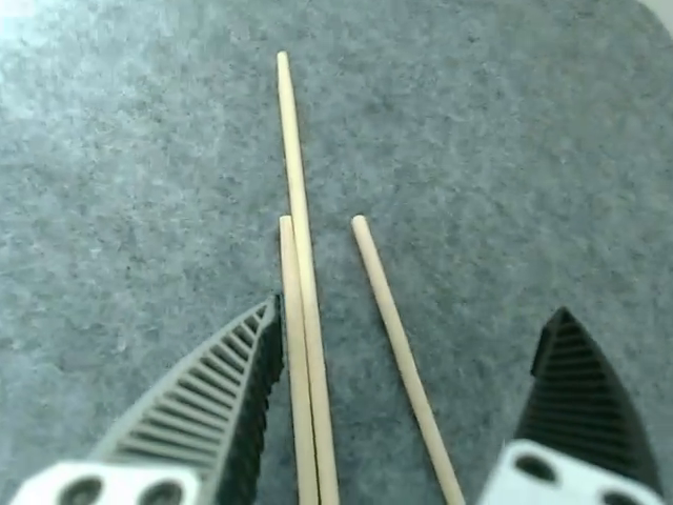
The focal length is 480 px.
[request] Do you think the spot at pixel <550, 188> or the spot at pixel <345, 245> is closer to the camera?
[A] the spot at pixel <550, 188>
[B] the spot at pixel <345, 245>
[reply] [B]
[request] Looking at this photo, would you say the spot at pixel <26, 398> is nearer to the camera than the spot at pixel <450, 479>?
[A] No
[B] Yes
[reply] [B]
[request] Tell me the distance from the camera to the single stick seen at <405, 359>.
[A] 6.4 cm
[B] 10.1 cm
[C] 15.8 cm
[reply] [C]
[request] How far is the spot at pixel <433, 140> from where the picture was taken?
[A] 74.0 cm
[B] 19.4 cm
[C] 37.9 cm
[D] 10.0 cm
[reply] [B]
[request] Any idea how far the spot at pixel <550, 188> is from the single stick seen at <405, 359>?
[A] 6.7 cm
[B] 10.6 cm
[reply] [B]
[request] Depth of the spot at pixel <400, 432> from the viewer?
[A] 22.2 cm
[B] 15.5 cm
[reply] [B]
